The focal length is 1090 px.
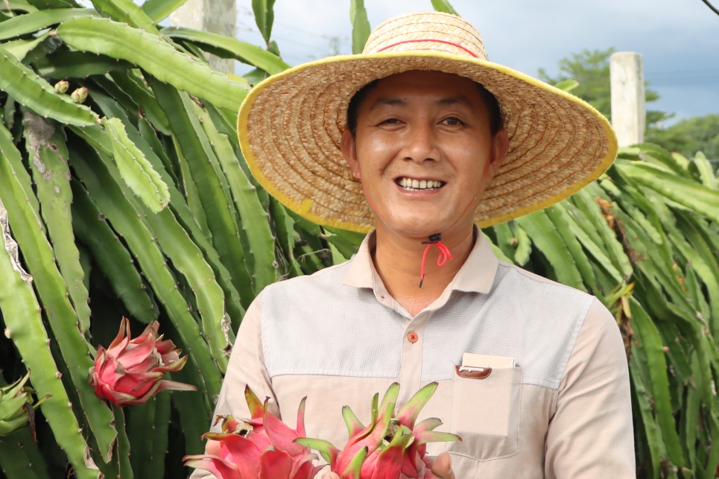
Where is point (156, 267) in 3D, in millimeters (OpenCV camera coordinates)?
(-293, 40, 1560)

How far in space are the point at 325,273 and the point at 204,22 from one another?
7.51ft

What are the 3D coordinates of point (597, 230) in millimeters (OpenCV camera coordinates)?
(581, -24, 2726)

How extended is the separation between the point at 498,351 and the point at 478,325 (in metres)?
0.04

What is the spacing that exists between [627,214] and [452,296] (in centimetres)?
192

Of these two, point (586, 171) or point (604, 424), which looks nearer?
point (604, 424)

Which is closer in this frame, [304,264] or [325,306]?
[325,306]

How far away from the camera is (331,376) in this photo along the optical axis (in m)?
1.26

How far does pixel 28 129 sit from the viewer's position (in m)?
1.60

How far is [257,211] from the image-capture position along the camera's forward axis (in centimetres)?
183

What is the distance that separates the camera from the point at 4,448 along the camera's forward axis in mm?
1356

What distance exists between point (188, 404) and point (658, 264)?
70.0 inches

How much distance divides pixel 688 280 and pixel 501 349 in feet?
7.15

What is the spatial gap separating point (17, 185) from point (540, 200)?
2.47 feet

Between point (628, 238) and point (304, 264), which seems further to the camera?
point (628, 238)

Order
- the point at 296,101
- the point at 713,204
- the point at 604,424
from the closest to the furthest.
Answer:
1. the point at 604,424
2. the point at 296,101
3. the point at 713,204

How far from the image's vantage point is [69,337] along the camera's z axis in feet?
4.61

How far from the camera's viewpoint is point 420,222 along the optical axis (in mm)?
1263

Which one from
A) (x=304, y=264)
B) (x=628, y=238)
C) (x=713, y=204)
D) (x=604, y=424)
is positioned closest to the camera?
(x=604, y=424)

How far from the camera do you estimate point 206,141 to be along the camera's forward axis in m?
1.84

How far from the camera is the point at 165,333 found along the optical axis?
1.63 metres

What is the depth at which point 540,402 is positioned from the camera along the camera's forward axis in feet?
4.06

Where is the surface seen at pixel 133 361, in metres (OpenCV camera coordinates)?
(-0.29, 0.16, 1.38)
